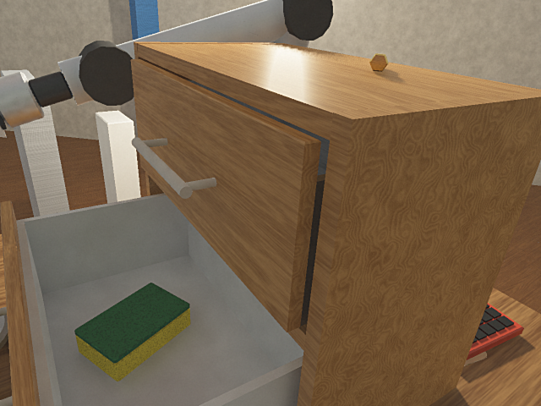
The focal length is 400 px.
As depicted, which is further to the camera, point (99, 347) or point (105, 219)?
point (105, 219)

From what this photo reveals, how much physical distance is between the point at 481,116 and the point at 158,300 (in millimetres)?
406

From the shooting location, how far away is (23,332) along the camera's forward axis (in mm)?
300

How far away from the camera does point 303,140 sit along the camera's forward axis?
228 millimetres

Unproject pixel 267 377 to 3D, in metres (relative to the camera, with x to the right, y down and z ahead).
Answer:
(-0.002, 0.135, 0.308)

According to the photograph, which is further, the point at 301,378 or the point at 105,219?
the point at 105,219

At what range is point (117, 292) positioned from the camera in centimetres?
56.0

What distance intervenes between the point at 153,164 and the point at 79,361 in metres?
0.253

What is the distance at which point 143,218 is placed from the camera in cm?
58.3

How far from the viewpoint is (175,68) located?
40.7 cm

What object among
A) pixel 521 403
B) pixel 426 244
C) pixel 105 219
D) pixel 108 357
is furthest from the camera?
pixel 105 219

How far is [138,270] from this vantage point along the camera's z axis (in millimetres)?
608

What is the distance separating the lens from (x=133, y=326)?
45.8cm

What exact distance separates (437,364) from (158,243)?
41.3 centimetres

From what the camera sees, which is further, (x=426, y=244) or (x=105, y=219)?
(x=105, y=219)

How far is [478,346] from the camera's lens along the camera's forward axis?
0.509 metres

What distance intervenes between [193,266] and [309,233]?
0.403 meters

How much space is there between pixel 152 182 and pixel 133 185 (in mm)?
1271

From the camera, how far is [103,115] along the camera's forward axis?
171.7 cm

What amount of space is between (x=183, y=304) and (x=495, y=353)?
0.407 metres

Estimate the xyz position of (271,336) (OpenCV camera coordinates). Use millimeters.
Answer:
(1, 150, 451)

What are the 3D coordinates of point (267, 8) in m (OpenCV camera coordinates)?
(-0.005, -0.356, 0.730)

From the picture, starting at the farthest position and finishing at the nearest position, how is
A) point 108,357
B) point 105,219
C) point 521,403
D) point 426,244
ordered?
point 105,219 > point 521,403 > point 108,357 > point 426,244
